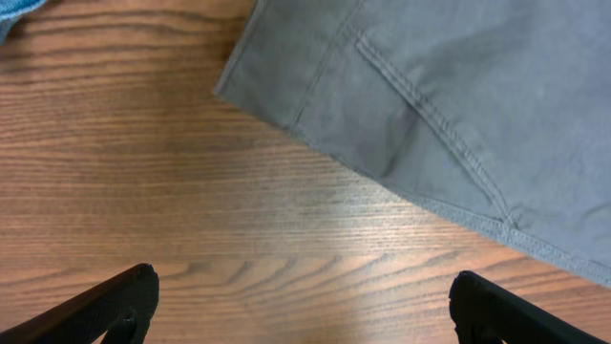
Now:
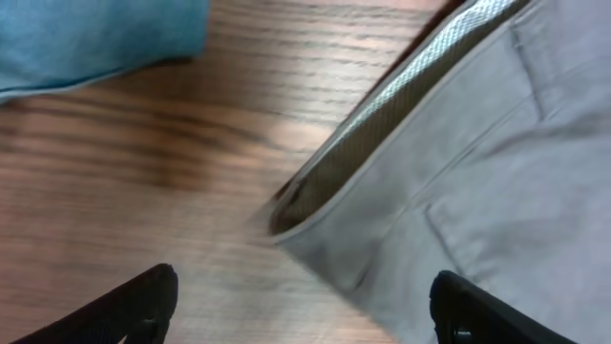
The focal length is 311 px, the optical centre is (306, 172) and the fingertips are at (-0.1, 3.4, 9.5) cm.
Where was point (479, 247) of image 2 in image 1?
[420, 72]
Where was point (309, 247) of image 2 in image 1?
[240, 94]
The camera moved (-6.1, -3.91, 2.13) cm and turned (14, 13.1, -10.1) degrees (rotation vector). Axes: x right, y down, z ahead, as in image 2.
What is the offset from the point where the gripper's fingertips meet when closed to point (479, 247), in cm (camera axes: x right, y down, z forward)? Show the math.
In image 1: (420, 72)
Lens distortion: small
Corrected for the turn = (420, 72) rotated by (-14, -13.1, 10.1) degrees = (349, 168)
Parallax in x = 349 - 479 = -130 px
Pixels from centre = 349 - 306 = 43 px
Depth = (focal length * move right - pixels from centre * move ahead) / parallax = (311 * (-6.1) - 43 * 2.13) / (-130) = (-1897.1 - 91.59) / (-130) = -1988.69 / (-130) = 15.3 cm
Right of the camera = (x - centre x) * depth / focal length = (479 - 306) * 15.3 / 311 = 8.5 cm
Down from the camera = (y - centre y) * depth / focal length = (247 - 172) * 15.3 / 311 = 3.7 cm
From the fingertips = (right, down, depth) - fingertips = (8.5, 3.7, 15.3) - (-0.1, 3.4, 9.5) = (8.6, 0.3, 5.8) cm
Between the fingers? no
